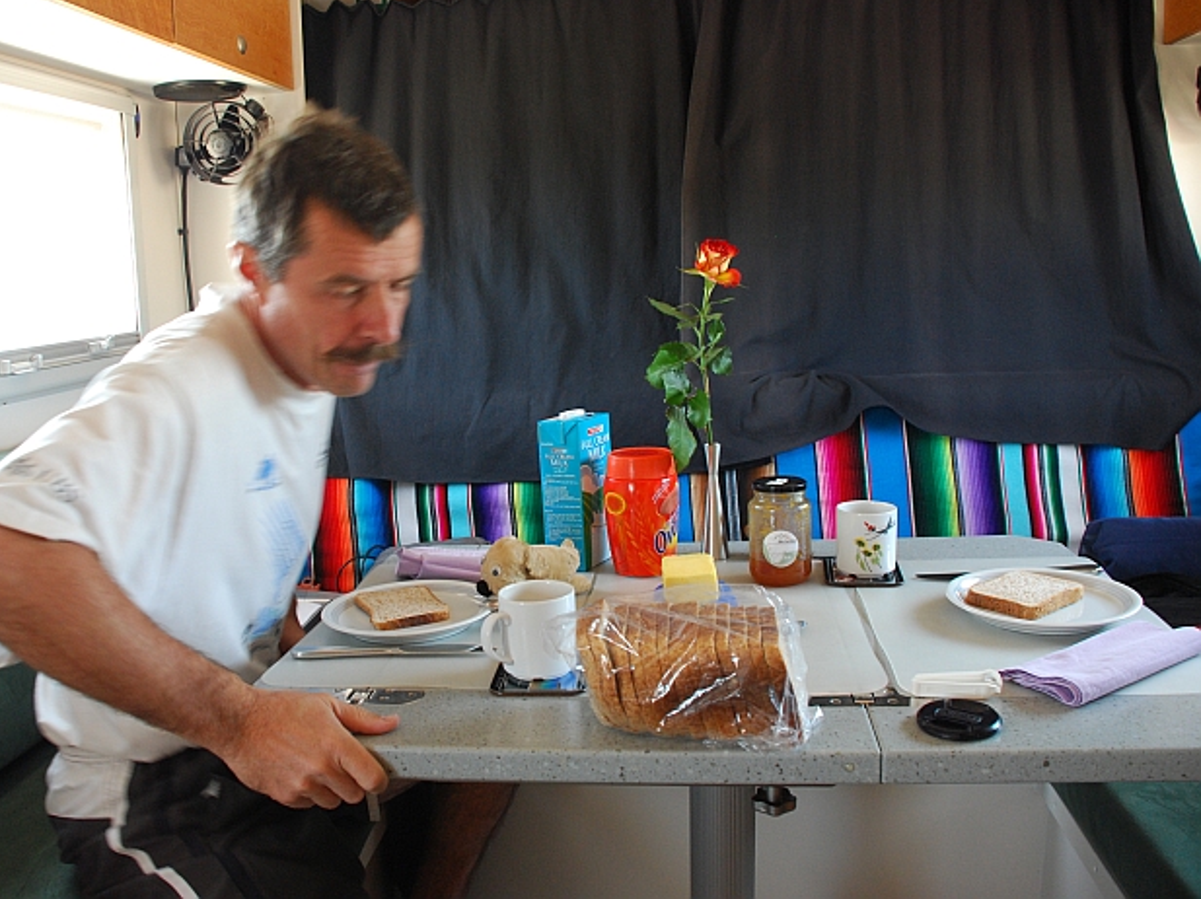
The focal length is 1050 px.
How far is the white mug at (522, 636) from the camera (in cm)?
107.2
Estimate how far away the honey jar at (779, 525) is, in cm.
133.2
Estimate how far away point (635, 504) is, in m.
1.356
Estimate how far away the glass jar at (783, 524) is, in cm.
133.2
